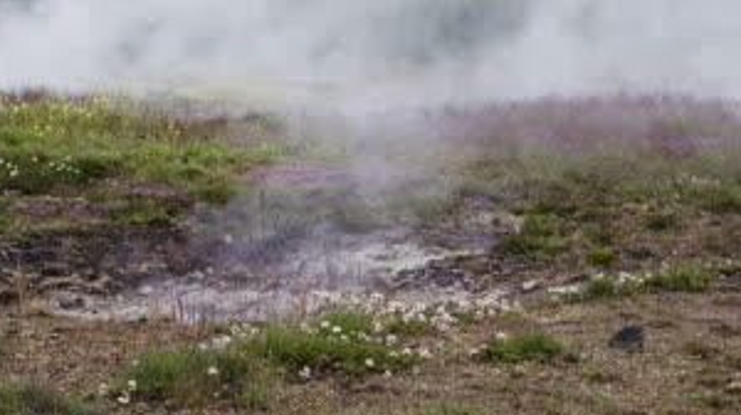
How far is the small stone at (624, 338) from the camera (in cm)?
602.0
